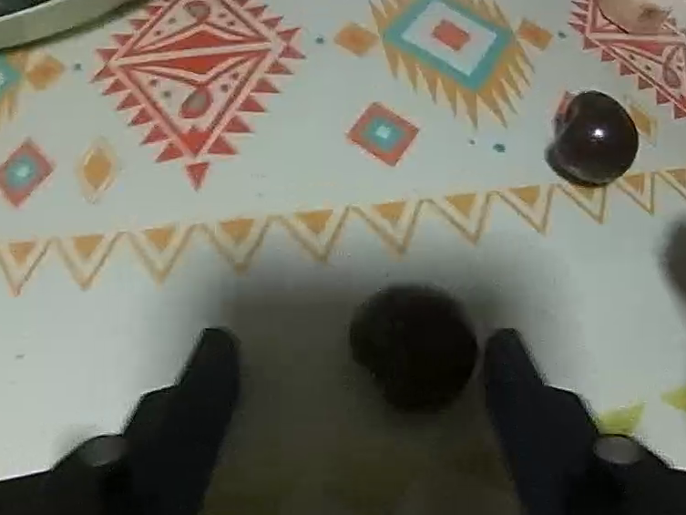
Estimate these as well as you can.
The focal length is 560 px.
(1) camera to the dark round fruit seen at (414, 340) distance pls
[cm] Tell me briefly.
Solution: In camera coordinates, the dark round fruit seen at (414, 340) has a depth of 11.2 centimetres.
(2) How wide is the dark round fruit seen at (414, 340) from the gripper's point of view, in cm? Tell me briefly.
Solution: The width of the dark round fruit seen at (414, 340) is 2.4 centimetres.
